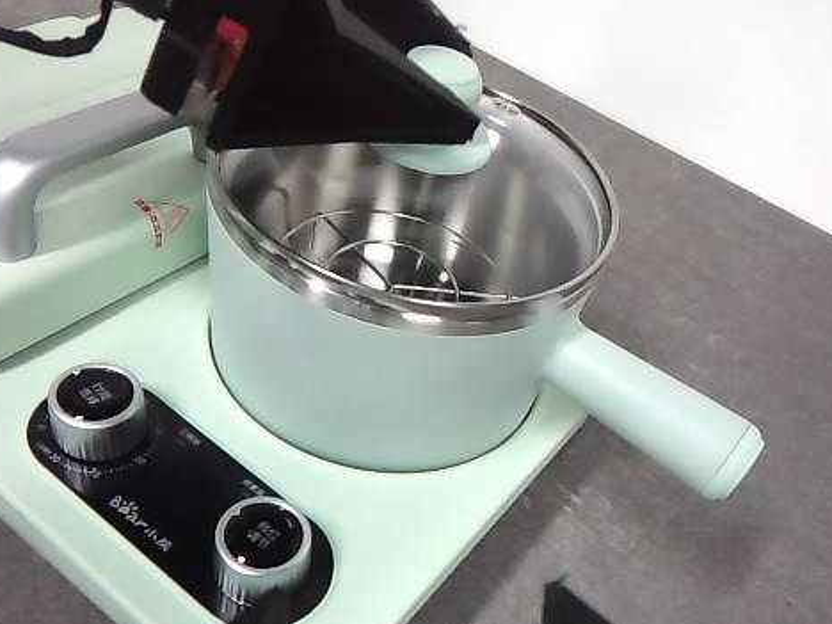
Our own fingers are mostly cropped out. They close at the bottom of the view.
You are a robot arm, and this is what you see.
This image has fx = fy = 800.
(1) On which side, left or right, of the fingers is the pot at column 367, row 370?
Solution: left
